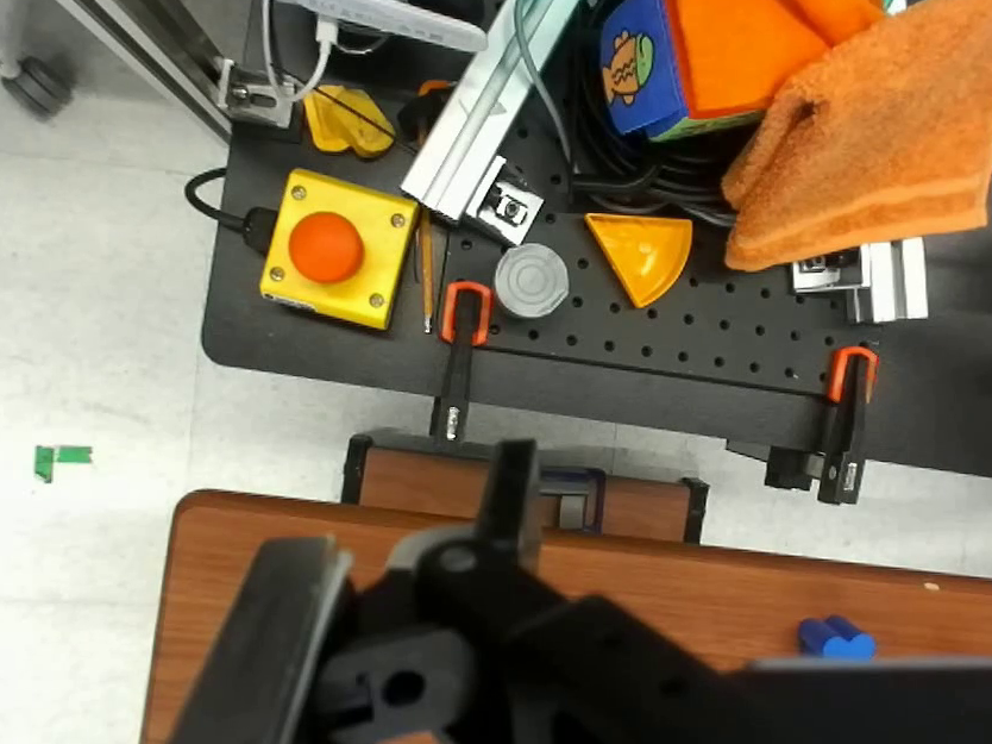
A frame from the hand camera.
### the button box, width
8.3 cm

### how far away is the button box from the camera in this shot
54.8 cm

